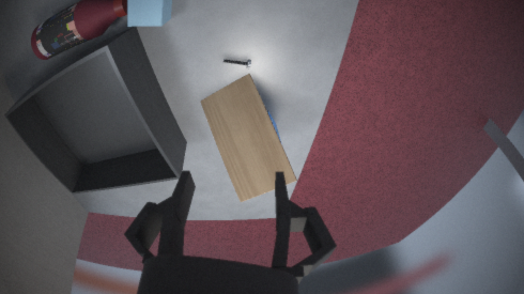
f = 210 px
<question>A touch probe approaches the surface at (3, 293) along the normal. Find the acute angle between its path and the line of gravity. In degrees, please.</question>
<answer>90</answer>
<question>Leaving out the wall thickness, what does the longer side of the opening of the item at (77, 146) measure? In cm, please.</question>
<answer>29.4</answer>
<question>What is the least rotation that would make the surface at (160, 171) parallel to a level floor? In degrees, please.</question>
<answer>90</answer>
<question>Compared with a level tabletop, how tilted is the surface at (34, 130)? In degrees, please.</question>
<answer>90</answer>
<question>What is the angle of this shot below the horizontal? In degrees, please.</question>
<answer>44</answer>
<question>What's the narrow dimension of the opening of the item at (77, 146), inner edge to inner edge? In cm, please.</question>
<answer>23.0</answer>
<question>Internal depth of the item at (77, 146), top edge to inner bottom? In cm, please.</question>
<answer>8.5</answer>
